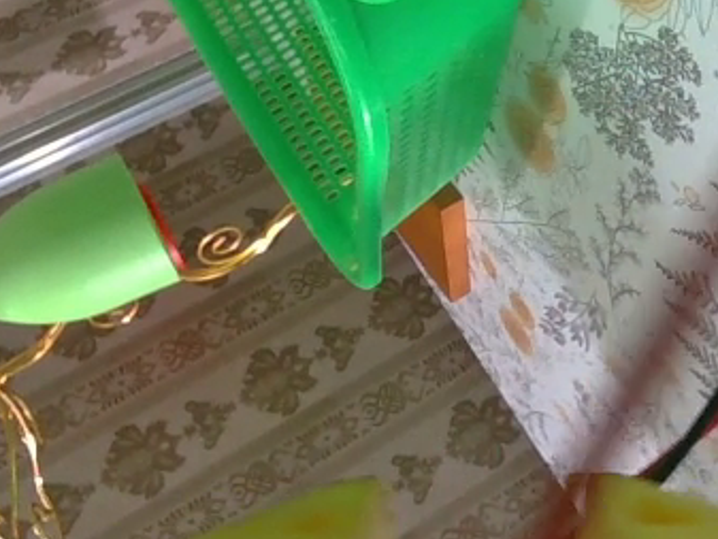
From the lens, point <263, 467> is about 78 centimeters away.
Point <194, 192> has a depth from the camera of 86 centimeters.
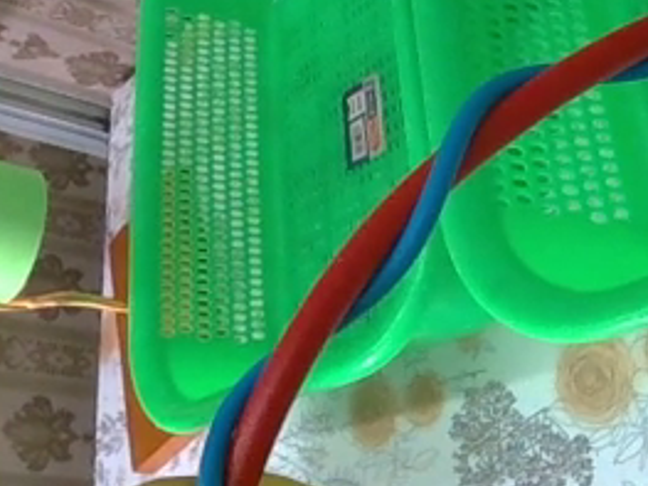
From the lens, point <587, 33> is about 46 centimeters away.
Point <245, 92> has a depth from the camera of 68 centimeters.
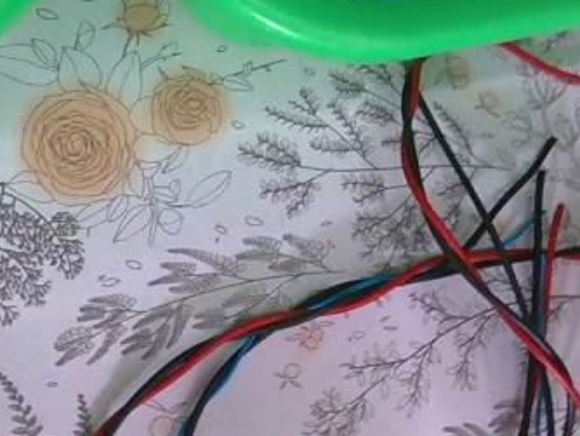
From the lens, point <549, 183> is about 31 centimeters away.
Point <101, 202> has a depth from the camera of 23 centimeters.
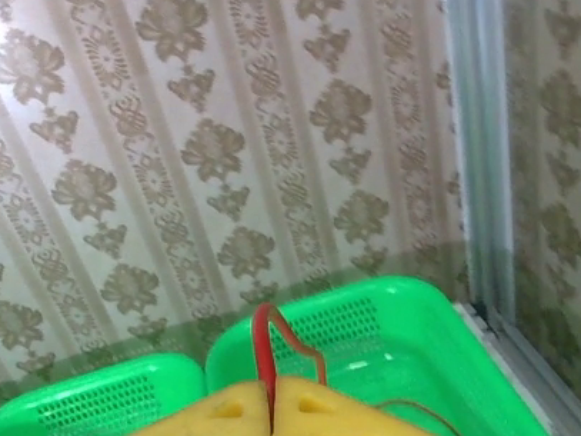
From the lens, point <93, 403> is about 62 centimeters away.
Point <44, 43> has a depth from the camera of 50 centimeters.
